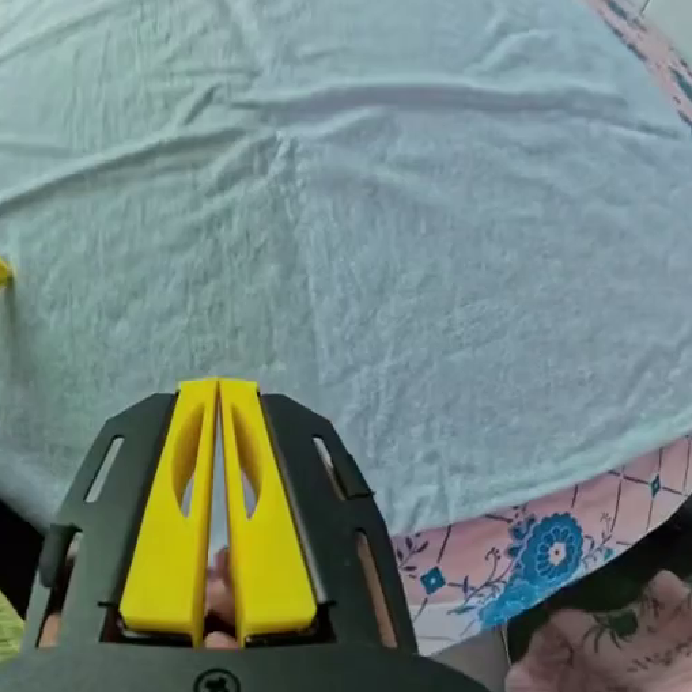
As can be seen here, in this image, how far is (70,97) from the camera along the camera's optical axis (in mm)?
278

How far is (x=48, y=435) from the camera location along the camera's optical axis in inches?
7.89

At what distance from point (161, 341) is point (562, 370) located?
0.27 metres

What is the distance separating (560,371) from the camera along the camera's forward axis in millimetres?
256

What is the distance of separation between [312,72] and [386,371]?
26.1 centimetres

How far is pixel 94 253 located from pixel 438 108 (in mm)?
303

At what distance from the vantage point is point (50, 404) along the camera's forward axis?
0.677 ft

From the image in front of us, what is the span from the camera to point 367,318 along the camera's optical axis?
0.24m

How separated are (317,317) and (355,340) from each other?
2.8cm

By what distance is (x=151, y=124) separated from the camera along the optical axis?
26.7cm

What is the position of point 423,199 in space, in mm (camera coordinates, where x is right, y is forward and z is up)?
(60, 274, 105)

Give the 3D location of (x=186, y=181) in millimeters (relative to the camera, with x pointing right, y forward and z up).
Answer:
(-109, 253, 125)

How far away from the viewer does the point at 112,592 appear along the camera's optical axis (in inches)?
1.87

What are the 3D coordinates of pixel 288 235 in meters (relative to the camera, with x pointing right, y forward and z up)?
(-0.035, 0.249, 0.073)

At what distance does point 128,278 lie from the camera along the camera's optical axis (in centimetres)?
23.2

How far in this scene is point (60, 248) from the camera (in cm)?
23.4

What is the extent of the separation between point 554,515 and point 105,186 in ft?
1.34

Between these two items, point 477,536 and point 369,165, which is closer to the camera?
point 477,536

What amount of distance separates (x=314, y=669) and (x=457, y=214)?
0.28m
